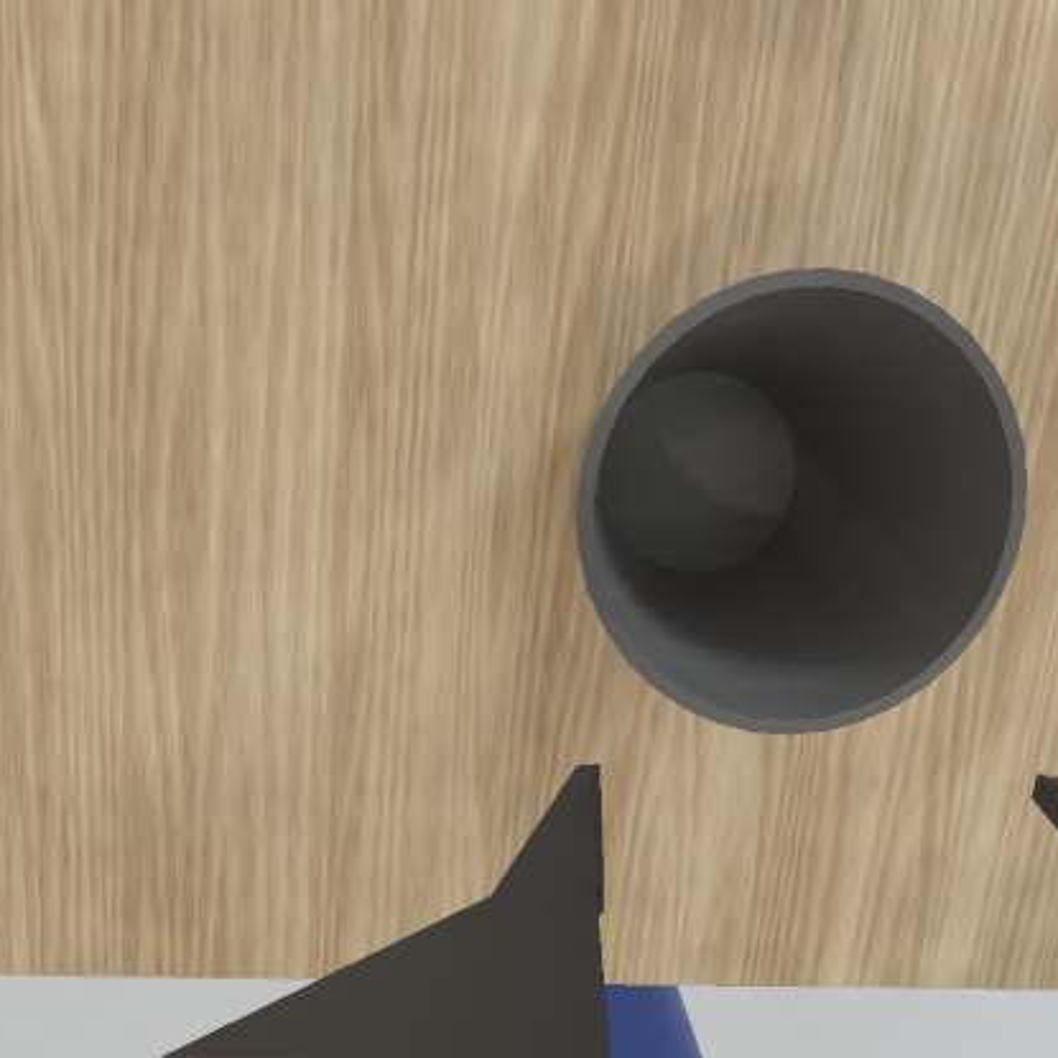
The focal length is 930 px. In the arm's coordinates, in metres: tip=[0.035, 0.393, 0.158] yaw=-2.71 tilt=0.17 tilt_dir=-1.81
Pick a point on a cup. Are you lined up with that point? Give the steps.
Cup: pixel (801, 500)
Where the gripper would land: (679, 624)
Gap right in the image ≈ 0.041 m
Gap up in the image ≈ 0.025 m
Image right, in the arm's axes = (cos(yaw), sin(yaw)) = (cos(-2.71), sin(-2.71)) = (-0.908, -0.418)
Image up, in the arm's axes = (-sin(yaw), cos(yaw)) = (0.418, -0.908)
Move = gap right × image right + gap up × image up = 0.041 × (-0.908, -0.418) + 0.025 × (0.418, -0.908) = (-0.027, -0.040) m
Goal = tip + move = (0.035, 0.393) + (-0.027, -0.040) = (0.008, 0.353) m
Length of the move = √((-0.027)² + (-0.040)²) = 0.048 m
Lined up (within 0.02 m)? 0.048 ≥ 0.02, so no
